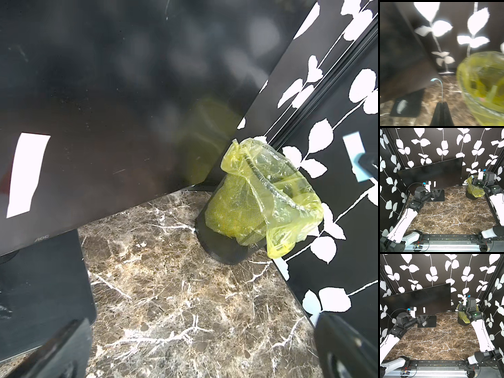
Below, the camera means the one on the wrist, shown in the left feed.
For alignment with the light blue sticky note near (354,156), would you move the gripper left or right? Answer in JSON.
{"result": "right"}
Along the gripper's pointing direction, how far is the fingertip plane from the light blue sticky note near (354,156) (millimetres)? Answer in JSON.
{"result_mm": 252}
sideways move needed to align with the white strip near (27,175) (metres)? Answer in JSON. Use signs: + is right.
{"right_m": -0.143}
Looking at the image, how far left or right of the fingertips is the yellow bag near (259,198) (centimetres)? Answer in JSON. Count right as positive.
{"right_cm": 13.1}
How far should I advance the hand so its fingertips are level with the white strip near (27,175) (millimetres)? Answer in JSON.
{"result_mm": 116}
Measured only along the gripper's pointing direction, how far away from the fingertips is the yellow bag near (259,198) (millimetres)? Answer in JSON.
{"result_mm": 379}
